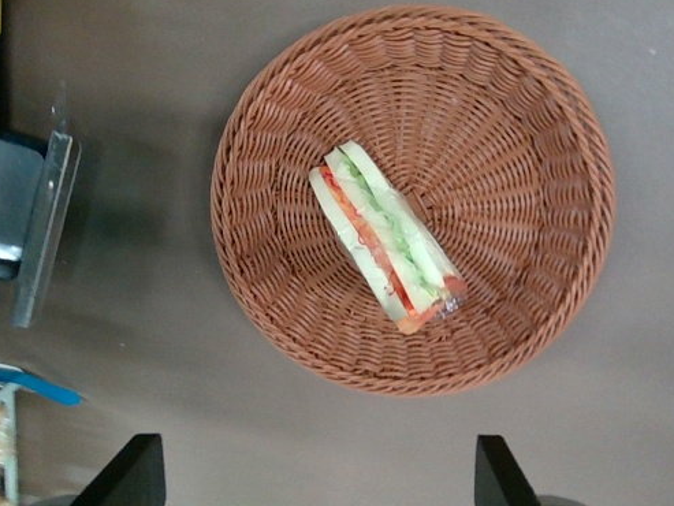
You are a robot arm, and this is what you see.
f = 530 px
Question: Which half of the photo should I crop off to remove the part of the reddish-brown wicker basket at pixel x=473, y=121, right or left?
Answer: right

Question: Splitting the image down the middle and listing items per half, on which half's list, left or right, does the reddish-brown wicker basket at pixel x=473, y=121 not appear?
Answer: left

